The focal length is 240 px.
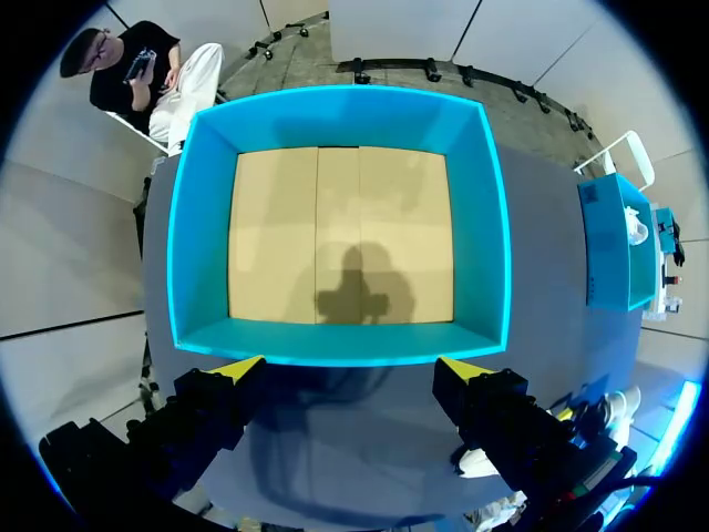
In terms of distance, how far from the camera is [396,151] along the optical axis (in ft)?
1.12

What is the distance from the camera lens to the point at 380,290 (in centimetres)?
34.1

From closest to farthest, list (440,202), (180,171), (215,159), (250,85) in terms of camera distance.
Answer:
(180,171) → (215,159) → (440,202) → (250,85)

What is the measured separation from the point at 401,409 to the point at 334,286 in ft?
0.79

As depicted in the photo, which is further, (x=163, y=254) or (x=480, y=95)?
(x=480, y=95)

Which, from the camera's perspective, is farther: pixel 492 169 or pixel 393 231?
pixel 393 231

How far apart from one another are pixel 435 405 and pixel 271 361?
12.00 inches

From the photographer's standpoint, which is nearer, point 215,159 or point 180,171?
point 180,171

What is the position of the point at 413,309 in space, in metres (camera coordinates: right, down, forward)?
(0.092, 0.057, 0.340)

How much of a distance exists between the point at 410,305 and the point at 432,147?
0.25 metres

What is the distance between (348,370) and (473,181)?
1.082 ft

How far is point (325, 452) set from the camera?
34.5 centimetres

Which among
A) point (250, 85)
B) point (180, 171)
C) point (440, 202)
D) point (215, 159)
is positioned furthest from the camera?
point (250, 85)

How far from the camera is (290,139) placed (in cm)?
31.1

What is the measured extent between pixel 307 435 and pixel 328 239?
13.62 inches

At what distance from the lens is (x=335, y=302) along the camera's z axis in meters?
0.34

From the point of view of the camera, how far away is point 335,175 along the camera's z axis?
0.34 m

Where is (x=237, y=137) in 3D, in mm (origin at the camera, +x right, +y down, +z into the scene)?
(-177, -206, 287)

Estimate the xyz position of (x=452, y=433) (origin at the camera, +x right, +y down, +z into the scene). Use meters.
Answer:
(0.196, 0.318, 0.347)

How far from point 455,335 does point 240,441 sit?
1.484 feet

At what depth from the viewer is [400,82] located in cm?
112.5

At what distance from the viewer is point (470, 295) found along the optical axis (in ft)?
0.95

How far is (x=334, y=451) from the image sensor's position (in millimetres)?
345
